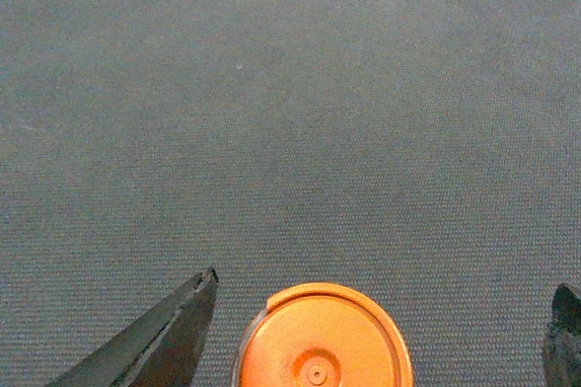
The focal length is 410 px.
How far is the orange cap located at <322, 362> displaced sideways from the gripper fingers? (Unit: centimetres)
1.1 cm left
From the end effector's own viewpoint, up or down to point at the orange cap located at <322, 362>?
down
